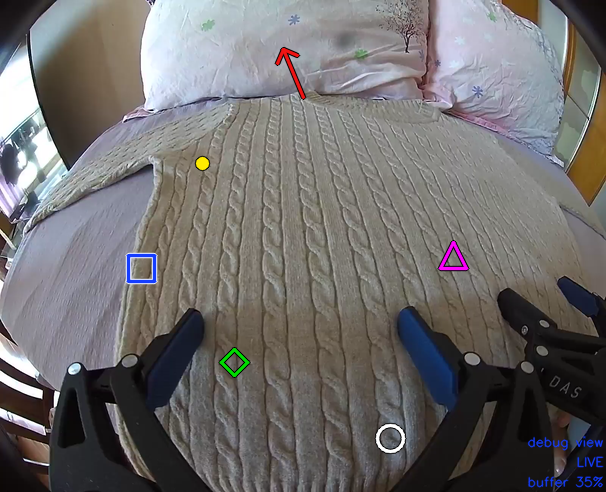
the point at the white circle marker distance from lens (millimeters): 74
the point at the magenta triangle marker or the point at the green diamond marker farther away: point at the magenta triangle marker
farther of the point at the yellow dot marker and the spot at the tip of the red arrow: spot at the tip of the red arrow
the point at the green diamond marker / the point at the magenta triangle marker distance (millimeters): 146
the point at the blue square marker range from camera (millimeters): 120
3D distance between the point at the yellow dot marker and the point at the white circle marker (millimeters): 238
